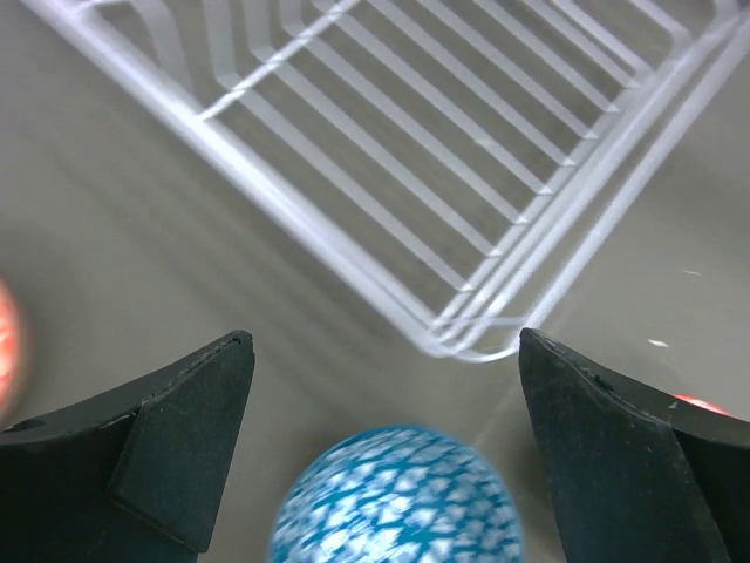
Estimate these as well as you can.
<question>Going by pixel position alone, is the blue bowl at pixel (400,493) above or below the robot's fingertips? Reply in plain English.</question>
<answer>The blue bowl at pixel (400,493) appears below the robot's fingertips in the frame.</answer>
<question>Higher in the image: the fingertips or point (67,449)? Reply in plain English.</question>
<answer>The fingertips are higher in the image.</answer>
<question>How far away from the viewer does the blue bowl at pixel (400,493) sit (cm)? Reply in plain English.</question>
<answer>Approximately 25.8 cm.</answer>
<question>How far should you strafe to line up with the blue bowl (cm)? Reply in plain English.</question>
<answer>Probably 1.0 cm right.</answer>
